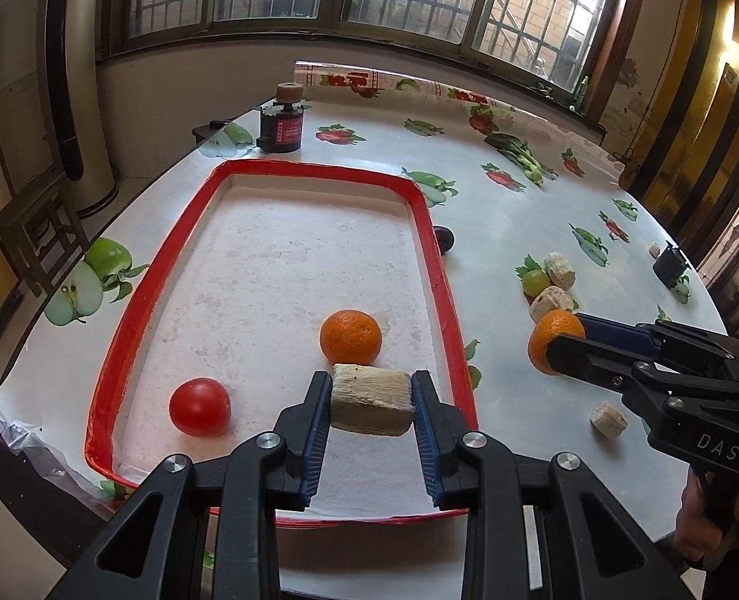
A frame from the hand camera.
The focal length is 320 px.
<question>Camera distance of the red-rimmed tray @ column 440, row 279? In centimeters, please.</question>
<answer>It's 22.9 centimeters away.</answer>
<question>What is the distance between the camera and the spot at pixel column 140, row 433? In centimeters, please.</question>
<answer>The spot at pixel column 140, row 433 sits about 13.5 centimeters away.</answer>
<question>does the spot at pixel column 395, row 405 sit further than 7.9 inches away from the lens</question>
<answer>no</answer>
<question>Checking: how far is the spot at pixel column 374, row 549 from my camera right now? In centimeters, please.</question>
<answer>Estimated at 12.5 centimeters.</answer>
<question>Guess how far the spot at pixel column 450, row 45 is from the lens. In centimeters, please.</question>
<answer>The camera is 105.6 centimeters from the spot at pixel column 450, row 45.</answer>
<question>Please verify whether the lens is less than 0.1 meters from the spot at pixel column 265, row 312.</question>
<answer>no</answer>
